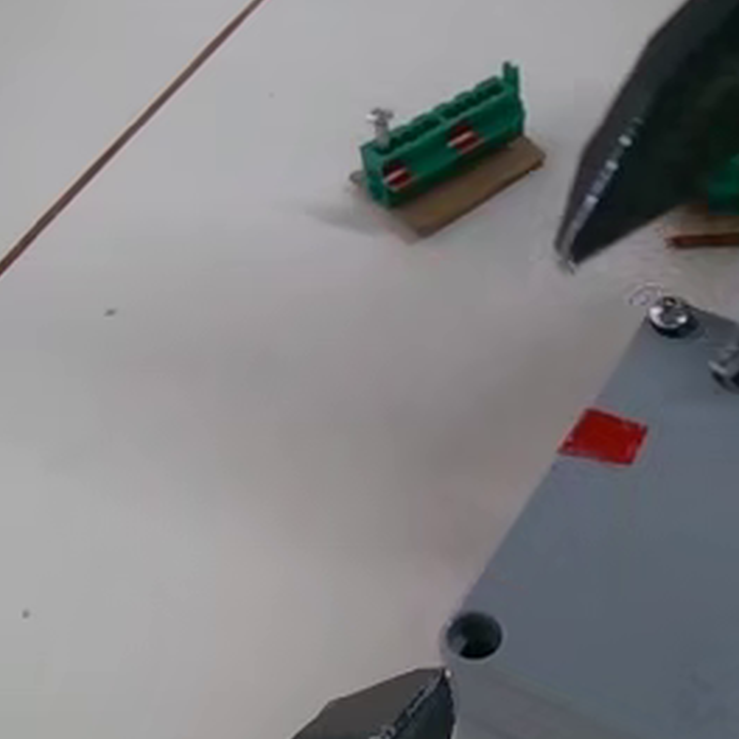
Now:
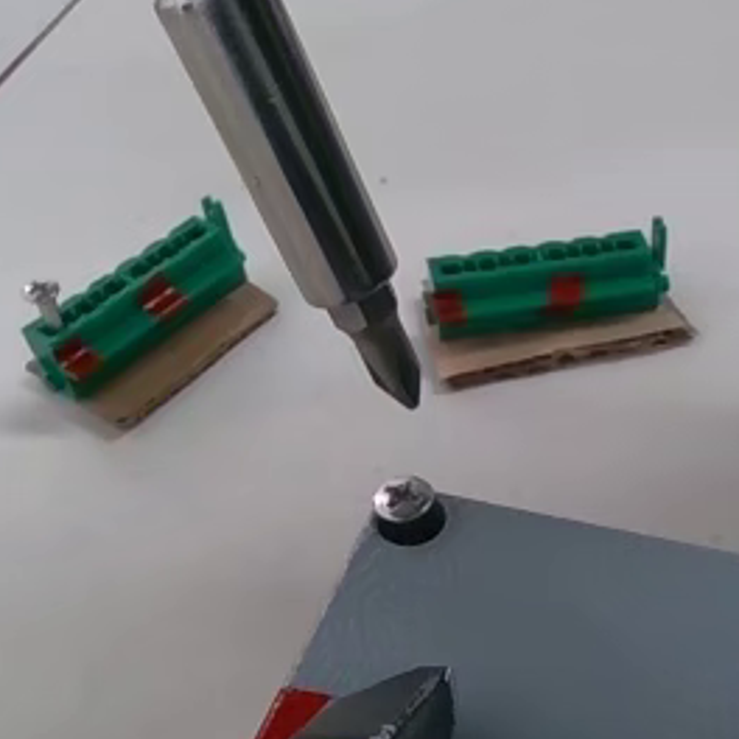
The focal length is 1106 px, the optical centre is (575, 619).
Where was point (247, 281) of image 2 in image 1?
[523, 135]
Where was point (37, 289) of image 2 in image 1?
[377, 114]
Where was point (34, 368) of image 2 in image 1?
[358, 178]
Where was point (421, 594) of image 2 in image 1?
[682, 363]
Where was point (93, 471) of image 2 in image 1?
[397, 265]
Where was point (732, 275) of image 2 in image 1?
out of view
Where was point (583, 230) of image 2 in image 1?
out of view
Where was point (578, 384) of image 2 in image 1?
out of view
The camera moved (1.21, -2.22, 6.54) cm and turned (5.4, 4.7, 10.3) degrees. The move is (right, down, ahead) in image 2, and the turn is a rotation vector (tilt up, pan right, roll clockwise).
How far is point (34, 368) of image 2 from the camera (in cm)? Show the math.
Same point in image 1: (358, 178)
Lens distortion: small
Without the rotation = (358, 178) rotated by (-5.4, -4.7, -10.3) degrees = (205, 339)
Shift in x = 205 − 34 = 171 px
Pixels from centre = 205 − 575 = -370 px
Depth = (focal length × move right − pixels from centre × move ahead) / shift = (1106 × 1.21 − (-370) × 6.54) / 171 = (1338.26 − (-2419.8)) / 171 = 3758.06 / 171 = 22.0 cm
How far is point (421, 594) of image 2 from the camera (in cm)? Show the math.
Same point in image 1: (682, 363)
Lens distortion: small
Without the rotation = (682, 363) rotated by (-5.4, -4.7, -10.3) degrees = (553, 464)
Shift in x = 553 − 421 = 132 px
Pixels from centre = 553 − 575 = -22 px
Depth = (focal length × move right − pixels from centre × move ahead) / shift = (1106 × 1.21 − (-22) × 6.54) / 132 = (1338.26 − (-143.88)) / 132 = 1482.14 / 132 = 11.2 cm
